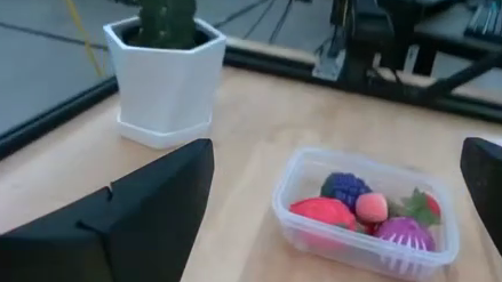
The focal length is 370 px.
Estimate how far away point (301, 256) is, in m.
0.346
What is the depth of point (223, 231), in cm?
35.9
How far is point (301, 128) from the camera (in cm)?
55.7
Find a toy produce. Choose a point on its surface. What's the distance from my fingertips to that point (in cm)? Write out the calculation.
Where the fingertips would meet: pixel (341, 158), depth ≈ 11.0 cm
Toy produce: pixel (364, 210), depth ≈ 36.2 cm
Forward = object depth - fingertip depth = 36.2 - 11.0 = 25.2 cm
Right of the fingertips ≈ 4.6 cm
Down from the fingertips ≈ 9.5 cm
Total distance = √(forward² + right² + down²) = √(25.2² + 4.6² + 9.5²) = 27.3 cm
